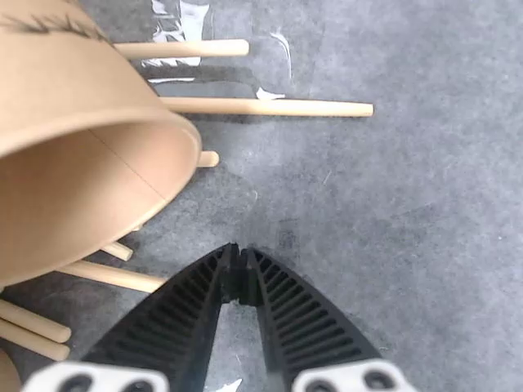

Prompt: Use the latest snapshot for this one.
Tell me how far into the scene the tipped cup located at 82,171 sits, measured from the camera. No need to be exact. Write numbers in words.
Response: Thirteen centimetres

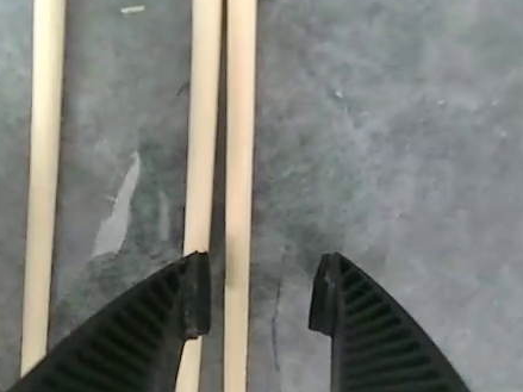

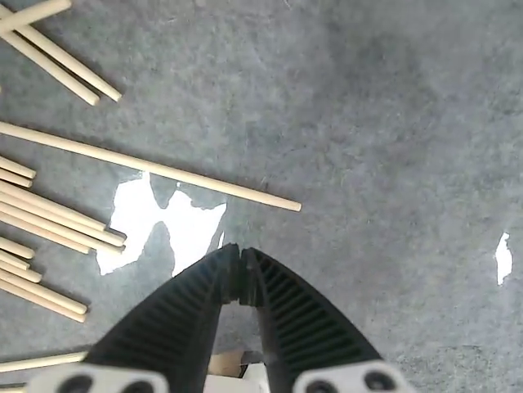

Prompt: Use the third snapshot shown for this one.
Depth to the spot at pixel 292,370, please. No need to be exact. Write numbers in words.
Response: Eight centimetres

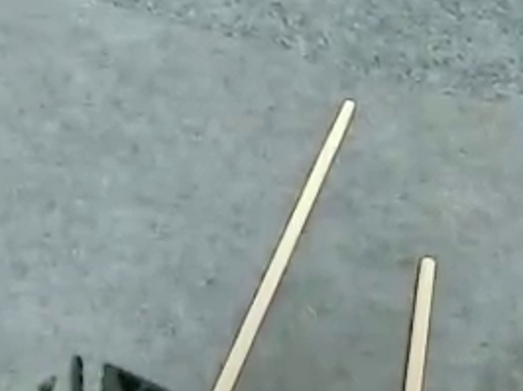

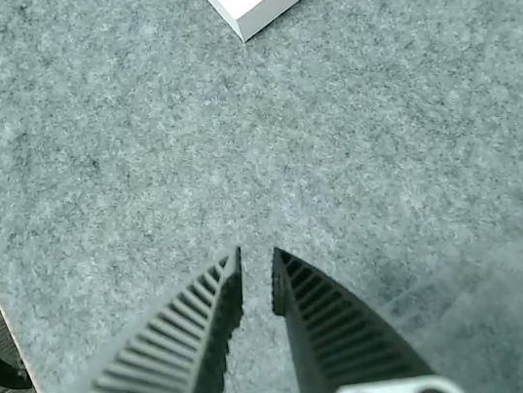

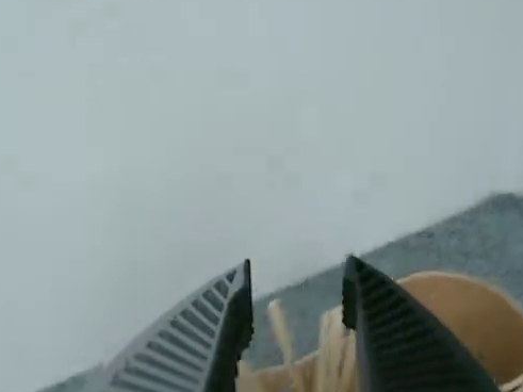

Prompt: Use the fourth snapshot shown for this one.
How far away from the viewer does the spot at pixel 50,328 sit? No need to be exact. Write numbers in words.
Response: Thirty-one centimetres

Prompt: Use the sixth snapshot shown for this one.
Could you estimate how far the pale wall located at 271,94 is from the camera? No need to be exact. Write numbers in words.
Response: Forty-three centimetres

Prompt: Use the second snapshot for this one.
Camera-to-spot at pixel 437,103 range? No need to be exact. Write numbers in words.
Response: Eleven centimetres

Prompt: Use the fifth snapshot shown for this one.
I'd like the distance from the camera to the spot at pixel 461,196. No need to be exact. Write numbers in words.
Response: Twenty centimetres

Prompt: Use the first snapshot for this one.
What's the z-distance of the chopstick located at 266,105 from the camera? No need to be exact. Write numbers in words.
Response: Fourteen centimetres

